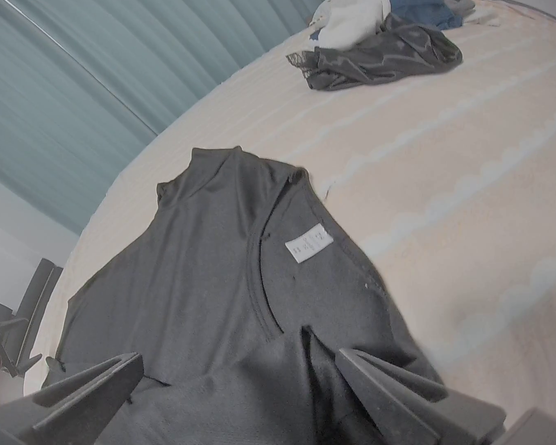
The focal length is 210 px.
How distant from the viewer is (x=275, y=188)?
0.706 ft

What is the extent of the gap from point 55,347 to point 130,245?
0.37 metres

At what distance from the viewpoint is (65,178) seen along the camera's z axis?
1380mm

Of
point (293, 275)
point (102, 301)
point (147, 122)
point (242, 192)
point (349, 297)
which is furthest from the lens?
point (147, 122)

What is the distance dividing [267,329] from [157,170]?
60.4 cm

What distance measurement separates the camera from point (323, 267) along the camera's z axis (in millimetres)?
146

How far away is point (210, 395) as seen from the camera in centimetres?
10.2

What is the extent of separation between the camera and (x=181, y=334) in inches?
6.24

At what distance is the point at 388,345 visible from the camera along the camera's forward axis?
96 mm

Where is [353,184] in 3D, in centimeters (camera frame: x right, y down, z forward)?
(6.5, -3.2, 18.3)

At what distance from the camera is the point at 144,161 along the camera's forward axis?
2.768ft

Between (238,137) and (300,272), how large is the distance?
0.30m

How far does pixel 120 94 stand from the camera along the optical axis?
115.3cm

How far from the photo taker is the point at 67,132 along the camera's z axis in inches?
45.39

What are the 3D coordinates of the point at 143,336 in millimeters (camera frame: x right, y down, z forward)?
(-140, 121, 176)

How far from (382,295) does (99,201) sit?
238.4cm

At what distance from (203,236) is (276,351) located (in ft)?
0.53

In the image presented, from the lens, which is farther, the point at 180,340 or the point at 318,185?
the point at 318,185

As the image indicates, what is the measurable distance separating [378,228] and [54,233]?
2.91 meters

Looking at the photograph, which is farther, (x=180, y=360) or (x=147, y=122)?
(x=147, y=122)

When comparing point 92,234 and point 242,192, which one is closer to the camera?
point 242,192

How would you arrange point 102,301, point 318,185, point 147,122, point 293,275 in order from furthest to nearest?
point 147,122 → point 102,301 → point 318,185 → point 293,275

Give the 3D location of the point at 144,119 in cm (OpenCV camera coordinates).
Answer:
(-95.7, -80.7, 133.3)
